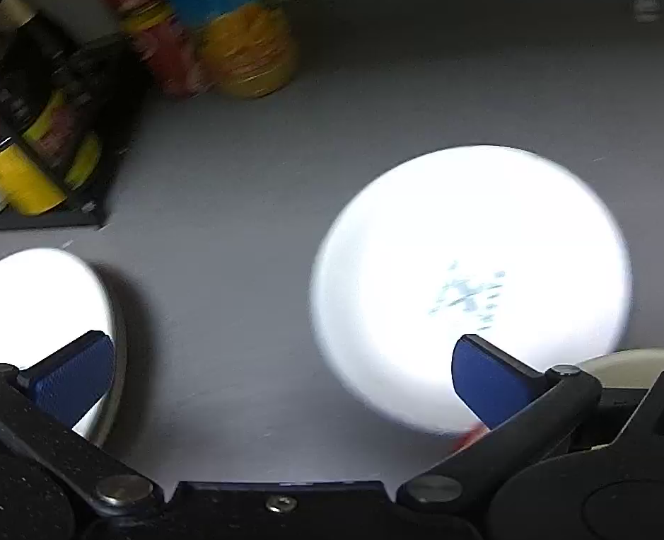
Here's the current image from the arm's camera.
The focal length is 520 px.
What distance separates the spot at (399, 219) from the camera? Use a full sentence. The estimated depth of the spot at (399, 219) from the camera is 316 mm.
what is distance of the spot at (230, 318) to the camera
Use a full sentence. The distance from the camera to the spot at (230, 318) is 335 mm.
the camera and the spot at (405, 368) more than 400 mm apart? Nope
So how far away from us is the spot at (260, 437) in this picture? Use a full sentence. The spot at (260, 437) has a depth from the camera of 293 mm.
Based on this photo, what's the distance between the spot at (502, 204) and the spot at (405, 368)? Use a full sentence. distance from the spot at (502, 204) to the spot at (405, 368) is roughly 115 mm
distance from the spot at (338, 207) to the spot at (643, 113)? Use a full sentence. The 3D distance between the spot at (338, 207) and the spot at (643, 113) comes to 240 mm.
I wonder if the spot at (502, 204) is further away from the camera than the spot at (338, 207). Nope
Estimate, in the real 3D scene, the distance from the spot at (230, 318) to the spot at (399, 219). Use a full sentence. The Euclidean distance from the spot at (230, 318) to the spot at (399, 219) measures 125 mm.
